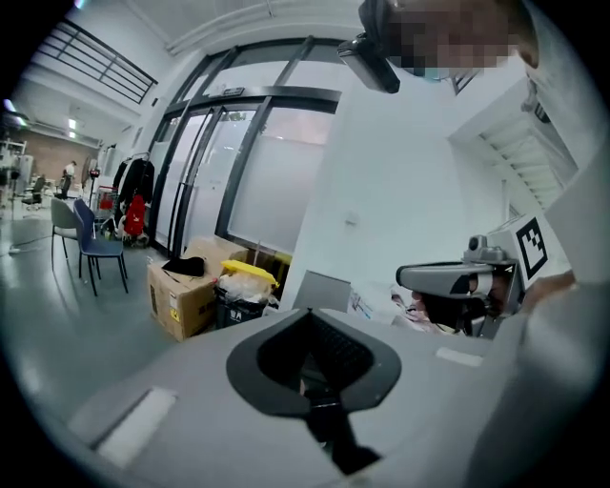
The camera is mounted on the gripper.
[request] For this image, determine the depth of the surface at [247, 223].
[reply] roughly 1.56 m
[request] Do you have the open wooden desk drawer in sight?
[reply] no
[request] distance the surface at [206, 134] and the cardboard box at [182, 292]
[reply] roughly 2.07 m
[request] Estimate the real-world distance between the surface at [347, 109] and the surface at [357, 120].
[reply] roughly 0.16 m
